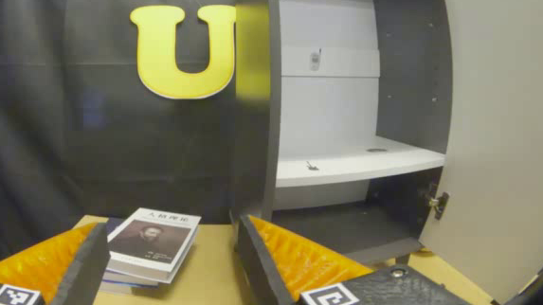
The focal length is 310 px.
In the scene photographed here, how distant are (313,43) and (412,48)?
0.27 metres

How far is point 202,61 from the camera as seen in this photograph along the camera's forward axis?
0.89m

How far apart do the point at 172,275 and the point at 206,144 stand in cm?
50.2

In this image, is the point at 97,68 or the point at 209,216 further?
the point at 209,216

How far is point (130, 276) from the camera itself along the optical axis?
21.45 inches

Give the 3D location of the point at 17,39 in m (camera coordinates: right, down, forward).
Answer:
(-0.801, -0.382, 0.647)

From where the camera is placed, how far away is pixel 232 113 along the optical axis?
0.94m

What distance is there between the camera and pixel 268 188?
454 millimetres

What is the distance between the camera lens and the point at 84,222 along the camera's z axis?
85.5 centimetres

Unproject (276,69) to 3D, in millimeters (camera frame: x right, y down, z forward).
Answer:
(9, -128, 406)

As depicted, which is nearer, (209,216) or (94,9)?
(94,9)

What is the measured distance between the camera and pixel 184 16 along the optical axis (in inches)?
33.21

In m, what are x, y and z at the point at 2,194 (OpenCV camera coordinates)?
(-0.907, 0.247, 0.760)

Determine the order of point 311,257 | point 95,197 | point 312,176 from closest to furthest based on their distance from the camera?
1. point 311,257
2. point 312,176
3. point 95,197

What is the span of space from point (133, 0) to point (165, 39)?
7.72 inches

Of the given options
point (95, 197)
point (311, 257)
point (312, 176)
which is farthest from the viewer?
point (95, 197)

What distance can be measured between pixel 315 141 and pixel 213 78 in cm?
38.4

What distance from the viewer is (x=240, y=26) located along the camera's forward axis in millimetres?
611

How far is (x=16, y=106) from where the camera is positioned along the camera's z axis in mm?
704

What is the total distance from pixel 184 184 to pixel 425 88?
770 millimetres

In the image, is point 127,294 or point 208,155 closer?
point 127,294

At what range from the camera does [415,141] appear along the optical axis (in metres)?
0.68

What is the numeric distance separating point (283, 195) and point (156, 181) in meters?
0.43
